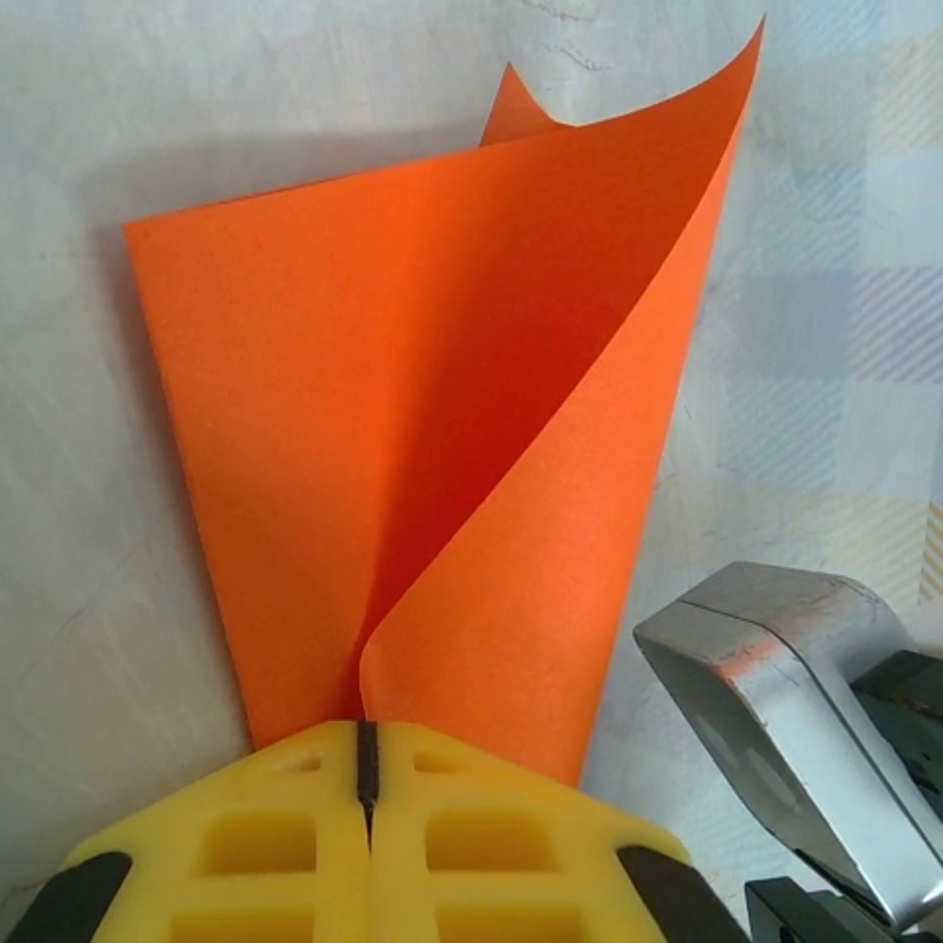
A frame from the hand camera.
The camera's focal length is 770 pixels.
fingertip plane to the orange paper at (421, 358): 16mm.
